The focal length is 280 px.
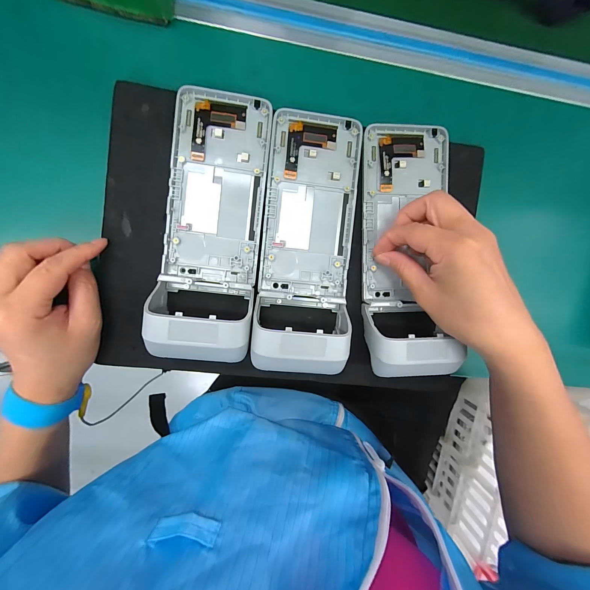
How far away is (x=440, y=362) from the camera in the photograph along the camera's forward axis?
0.238 meters

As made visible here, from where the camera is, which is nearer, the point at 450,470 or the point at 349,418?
the point at 349,418

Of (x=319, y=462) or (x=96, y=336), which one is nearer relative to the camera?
(x=319, y=462)

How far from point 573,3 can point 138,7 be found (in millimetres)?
392

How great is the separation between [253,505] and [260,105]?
308mm

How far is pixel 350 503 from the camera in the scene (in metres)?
0.190

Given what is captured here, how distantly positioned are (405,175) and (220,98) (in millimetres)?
182

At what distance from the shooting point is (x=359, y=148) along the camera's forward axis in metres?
0.262

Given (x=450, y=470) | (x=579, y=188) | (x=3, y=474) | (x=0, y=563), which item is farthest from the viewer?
(x=450, y=470)

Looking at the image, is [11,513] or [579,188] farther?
[579,188]

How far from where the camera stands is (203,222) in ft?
0.832

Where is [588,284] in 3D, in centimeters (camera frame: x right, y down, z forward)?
(34.4, -1.3, 33.1)

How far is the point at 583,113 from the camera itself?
0.311m

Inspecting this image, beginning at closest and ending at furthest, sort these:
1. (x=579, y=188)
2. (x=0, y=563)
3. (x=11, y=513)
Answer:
(x=0, y=563), (x=11, y=513), (x=579, y=188)

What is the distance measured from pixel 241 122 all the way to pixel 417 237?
18.2 centimetres

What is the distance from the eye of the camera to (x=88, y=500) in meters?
0.173

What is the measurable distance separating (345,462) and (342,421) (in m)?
0.151

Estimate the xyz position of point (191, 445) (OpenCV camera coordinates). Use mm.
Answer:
(-83, 121, 227)

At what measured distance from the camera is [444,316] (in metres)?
0.217

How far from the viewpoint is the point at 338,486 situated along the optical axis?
0.194 meters

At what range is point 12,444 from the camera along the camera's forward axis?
22.6cm

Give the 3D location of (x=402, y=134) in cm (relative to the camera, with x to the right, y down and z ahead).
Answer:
(10.2, -15.2, 26.8)

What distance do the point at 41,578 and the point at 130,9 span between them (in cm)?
39.0
